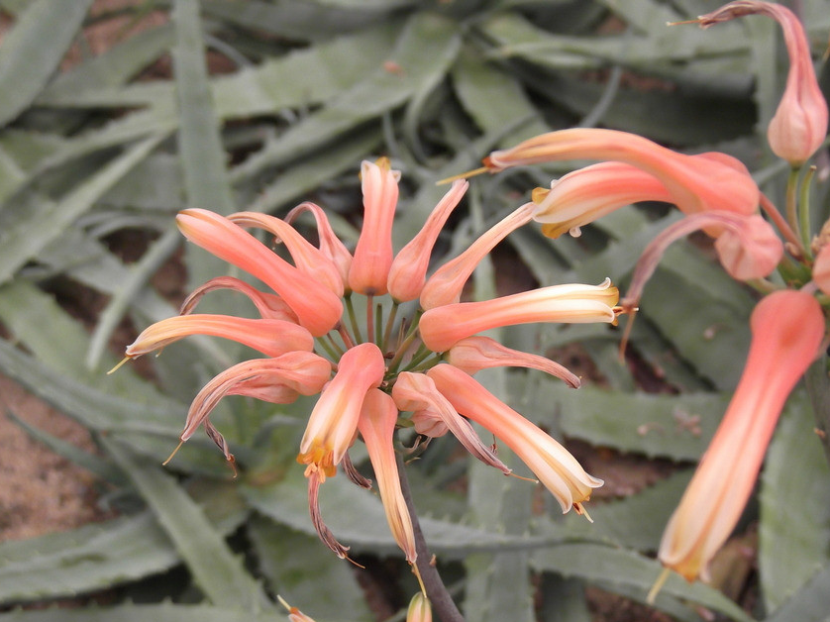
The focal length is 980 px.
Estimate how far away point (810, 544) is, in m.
0.317
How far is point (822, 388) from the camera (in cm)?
15.4
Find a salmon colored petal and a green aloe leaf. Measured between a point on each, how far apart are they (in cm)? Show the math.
Salmon colored petal: pixel (744, 430), depth ≈ 13.4 cm
Green aloe leaf: pixel (190, 533), depth ≈ 30.5 cm
Difference in the image plane ≈ 13.2 cm
Depth difference = 30.5 − 13.4 = 17.1 cm
Straight-line distance = √(difference in the image plane² + depth difference²) = √(13.2² + 17.1²) = 21.6 cm
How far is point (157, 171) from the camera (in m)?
0.419
